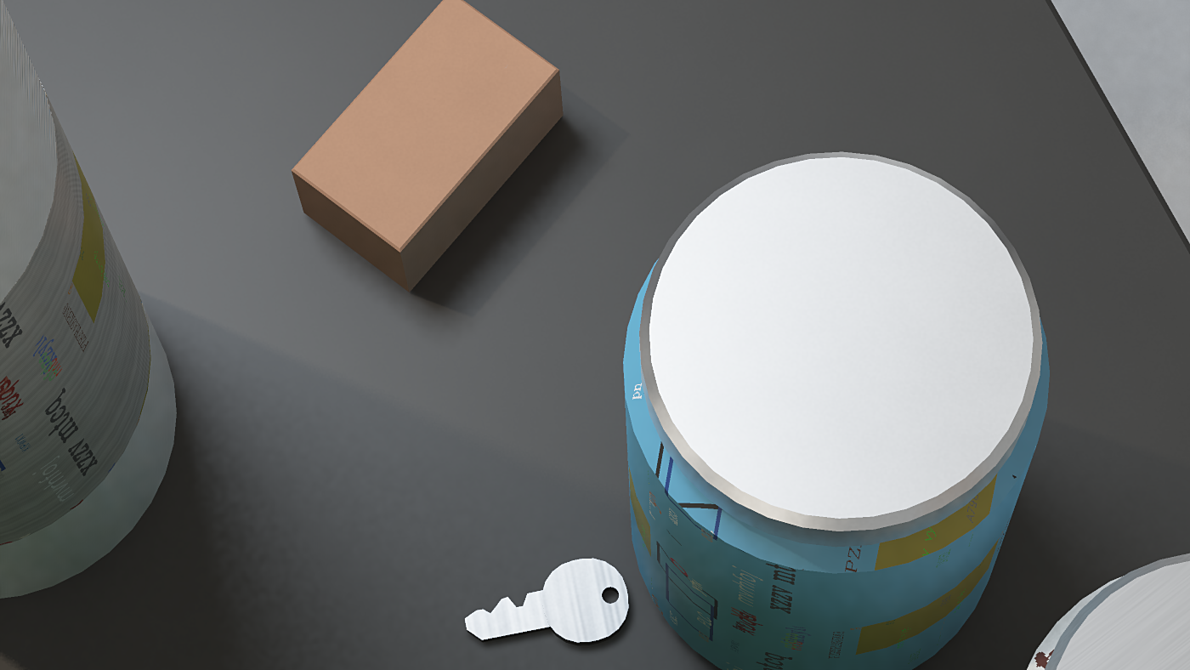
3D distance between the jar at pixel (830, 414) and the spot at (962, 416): 26 millimetres.
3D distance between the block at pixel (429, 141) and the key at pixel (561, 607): 114 millimetres.
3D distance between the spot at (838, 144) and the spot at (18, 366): 234 millimetres.
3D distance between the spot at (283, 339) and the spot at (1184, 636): 242 millimetres.
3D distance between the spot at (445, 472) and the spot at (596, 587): 46 millimetres.
